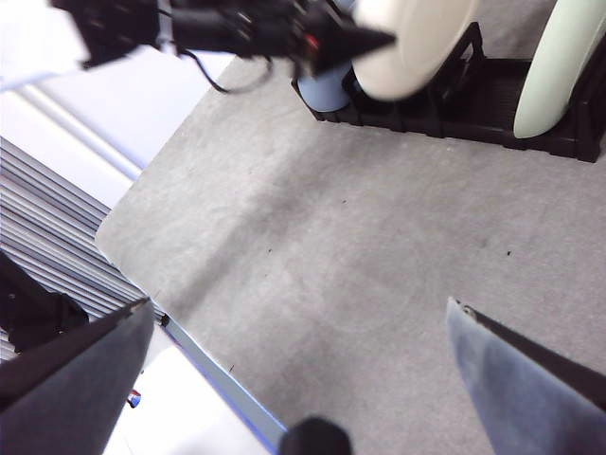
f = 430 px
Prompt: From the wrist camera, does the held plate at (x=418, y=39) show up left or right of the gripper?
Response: right

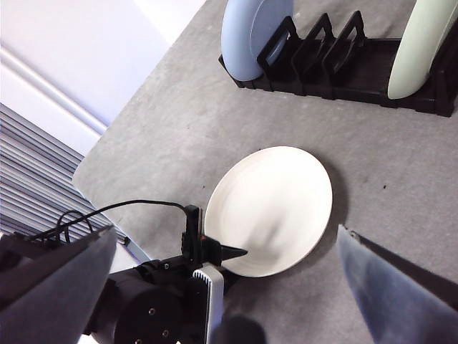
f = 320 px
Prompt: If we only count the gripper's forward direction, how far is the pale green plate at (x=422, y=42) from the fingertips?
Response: 219 mm

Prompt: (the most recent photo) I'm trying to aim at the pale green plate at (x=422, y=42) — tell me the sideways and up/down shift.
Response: 181 mm to the right and 75 mm up

